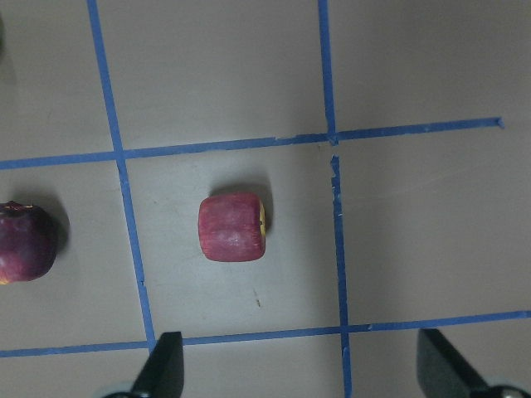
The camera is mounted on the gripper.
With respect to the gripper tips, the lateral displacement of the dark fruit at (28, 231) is 0.268 metres left.
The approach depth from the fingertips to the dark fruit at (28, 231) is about 0.246 metres.
